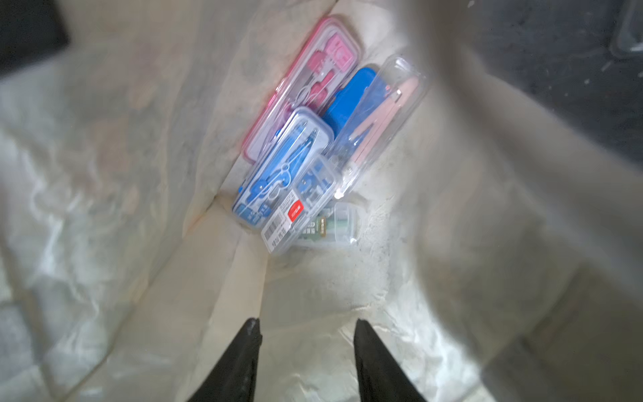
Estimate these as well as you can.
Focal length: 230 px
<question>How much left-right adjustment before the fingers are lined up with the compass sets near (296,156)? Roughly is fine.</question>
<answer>left 2 centimetres</answer>
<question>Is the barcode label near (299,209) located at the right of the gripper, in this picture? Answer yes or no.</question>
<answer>no</answer>
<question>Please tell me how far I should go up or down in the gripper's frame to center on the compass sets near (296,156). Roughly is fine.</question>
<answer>up 2 centimetres</answer>
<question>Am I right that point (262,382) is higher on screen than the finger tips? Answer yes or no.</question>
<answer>no</answer>
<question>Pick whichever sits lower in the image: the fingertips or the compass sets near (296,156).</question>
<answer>the fingertips</answer>
